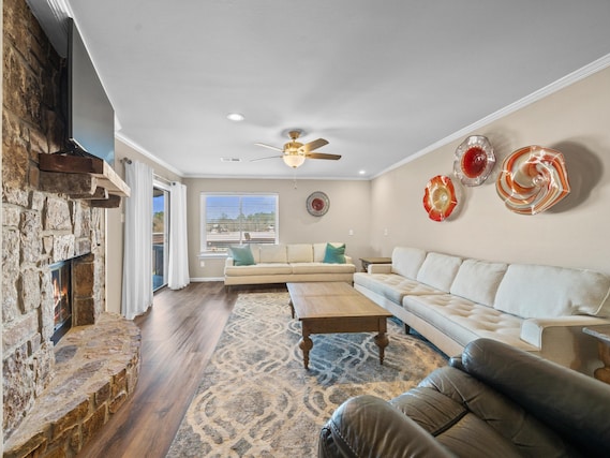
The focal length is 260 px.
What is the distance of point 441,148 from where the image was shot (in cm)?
373

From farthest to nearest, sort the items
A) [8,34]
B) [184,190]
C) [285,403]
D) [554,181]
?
1. [184,190]
2. [554,181]
3. [285,403]
4. [8,34]

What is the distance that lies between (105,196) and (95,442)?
1651mm

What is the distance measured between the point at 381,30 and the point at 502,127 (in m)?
2.01

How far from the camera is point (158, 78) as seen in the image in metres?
1.99

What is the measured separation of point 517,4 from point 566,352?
81.3 inches

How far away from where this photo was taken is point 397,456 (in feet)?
2.12

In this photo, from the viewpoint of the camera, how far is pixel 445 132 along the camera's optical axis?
3.33m

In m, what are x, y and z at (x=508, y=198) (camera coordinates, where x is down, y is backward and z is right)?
(-0.28, -2.58, 1.93)

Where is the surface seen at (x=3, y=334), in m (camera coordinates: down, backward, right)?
(0.46, -1.11, -1.33)

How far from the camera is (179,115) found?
8.73 ft

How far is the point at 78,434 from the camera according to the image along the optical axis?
136 cm

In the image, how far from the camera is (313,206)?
613cm

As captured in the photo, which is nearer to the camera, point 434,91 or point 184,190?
point 434,91

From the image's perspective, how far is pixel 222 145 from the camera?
11.9 ft

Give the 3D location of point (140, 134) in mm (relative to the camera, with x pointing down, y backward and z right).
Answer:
(-1168, -3205, -2044)

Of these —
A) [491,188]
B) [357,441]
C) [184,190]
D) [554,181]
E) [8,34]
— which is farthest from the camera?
[184,190]

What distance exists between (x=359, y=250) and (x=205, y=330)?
415 cm

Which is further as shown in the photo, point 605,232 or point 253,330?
point 253,330

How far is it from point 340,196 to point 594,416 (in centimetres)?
553

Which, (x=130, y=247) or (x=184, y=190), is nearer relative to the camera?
(x=130, y=247)

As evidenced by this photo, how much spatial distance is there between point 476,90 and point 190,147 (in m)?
3.44

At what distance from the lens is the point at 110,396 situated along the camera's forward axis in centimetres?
158
